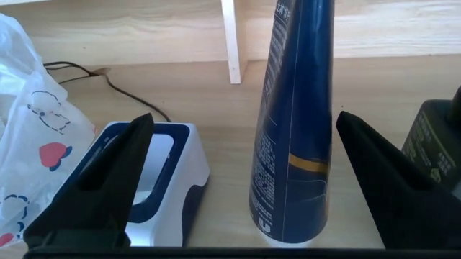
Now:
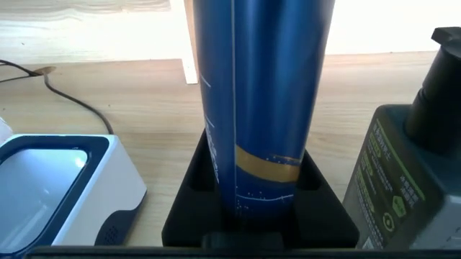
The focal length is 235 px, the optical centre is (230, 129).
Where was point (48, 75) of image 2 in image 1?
[107, 75]
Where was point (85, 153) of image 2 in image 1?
[171, 137]
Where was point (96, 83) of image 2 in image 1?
[149, 82]
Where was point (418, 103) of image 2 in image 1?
[456, 99]
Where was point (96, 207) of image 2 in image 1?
[183, 179]
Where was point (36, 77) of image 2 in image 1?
[94, 77]
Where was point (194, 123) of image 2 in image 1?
[239, 119]
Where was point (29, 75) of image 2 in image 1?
[89, 75]
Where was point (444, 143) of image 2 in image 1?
out of view
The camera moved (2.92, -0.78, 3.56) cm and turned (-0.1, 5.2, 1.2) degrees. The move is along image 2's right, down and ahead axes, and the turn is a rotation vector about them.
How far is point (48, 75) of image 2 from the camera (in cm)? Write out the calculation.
Same point in image 1: (107, 75)
Lens distortion: small
Corrected for the turn = (107, 75) rotated by (0.1, -5.2, -1.2) degrees = (77, 75)
Disparity in x = 77 − 48 = 29 px
Pixels from centre = 77 − 230 = -153 px
Depth = (focal length × move right − pixels from centre × move ahead) / disparity = (235 × 2.92 − (-153) × 3.56) / 29 = (686.2 − (-544.68)) / 29 = 1230.88 / 29 = 42.4 cm
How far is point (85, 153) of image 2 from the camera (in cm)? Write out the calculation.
Same point in image 1: (171, 137)
Lens distortion: small
Corrected for the turn = (171, 137) rotated by (0.1, -5.2, -1.2) degrees = (148, 138)
Disparity in x = 148 − 85 = 63 px
Pixels from centre = 148 − 230 = -82 px
Depth = (focal length × move right − pixels from centre × move ahead) / disparity = (235 × 2.92 − (-82) × 3.56) / 63 = (686.2 − (-291.92)) / 63 = 978.12 / 63 = 15.5 cm
